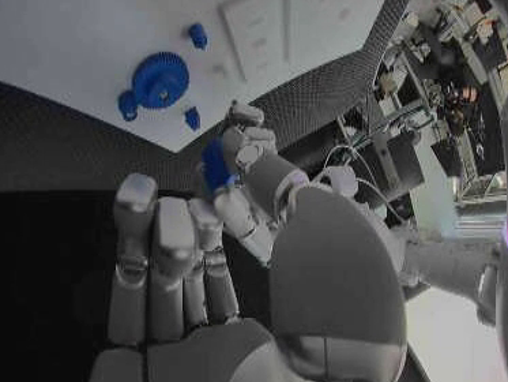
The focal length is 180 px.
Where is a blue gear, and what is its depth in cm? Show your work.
Position in the image: (161, 83)
Endpoints: (160, 52), (160, 108)
Span in the image = 108 - 52 = 56 px
Physical span ≈ 4.8 cm
Depth = focal length * physical span / span in the image = 180 * 4.8 / 56 = 15.4 cm
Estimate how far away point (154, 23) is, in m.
0.110
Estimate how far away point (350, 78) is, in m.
0.336
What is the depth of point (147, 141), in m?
0.263
